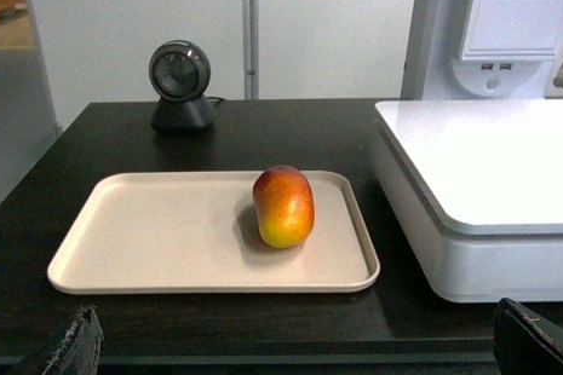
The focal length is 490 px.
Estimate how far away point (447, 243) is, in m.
0.37
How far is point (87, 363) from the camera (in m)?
0.10
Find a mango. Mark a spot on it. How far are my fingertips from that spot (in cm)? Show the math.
Where the fingertips would meet: pixel (294, 320), depth: about 10.0 cm
Mango: pixel (283, 206), depth: about 46.1 cm
Forward = object depth - fingertip depth = 46.1 - 10.0 = 36.1 cm
Right of the fingertips: about 2.1 cm
Down from the fingertips: about -2.7 cm
Straight-line distance = sqrt(forward^2 + right^2 + down^2) = sqrt(36.1^2 + 2.1^2 + (-2.7)^2) = 36.3 cm
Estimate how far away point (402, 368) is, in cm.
38.4
